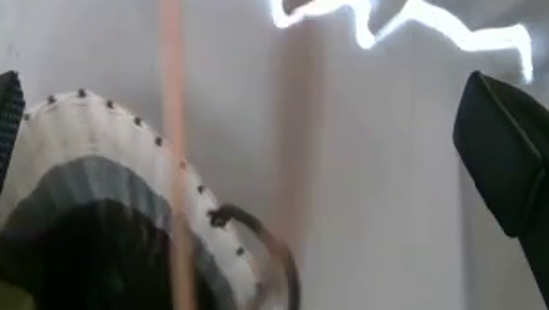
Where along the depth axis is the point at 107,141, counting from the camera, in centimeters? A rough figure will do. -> From where the picture was taken, the point at 107,141 is about 70 cm away.
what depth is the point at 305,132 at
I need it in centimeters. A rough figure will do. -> The point at 305,132 is at a depth of 118 cm.
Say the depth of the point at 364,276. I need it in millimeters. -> The camera is separated from the point at 364,276 by 1154 mm.
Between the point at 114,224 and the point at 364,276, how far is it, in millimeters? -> As the crow flies, the point at 364,276 to the point at 114,224 is 500 mm.
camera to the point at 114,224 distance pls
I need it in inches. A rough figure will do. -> The point at 114,224 is at a depth of 36 in.
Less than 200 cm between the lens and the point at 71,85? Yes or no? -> yes
